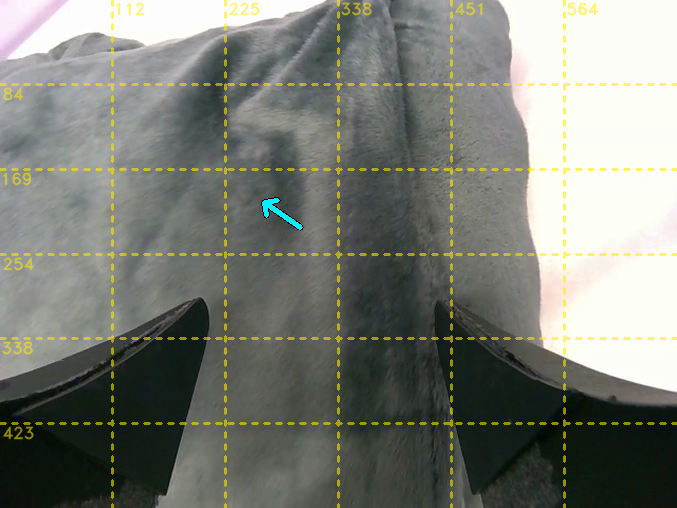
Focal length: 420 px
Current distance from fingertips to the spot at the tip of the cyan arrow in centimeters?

5.5 centimeters.

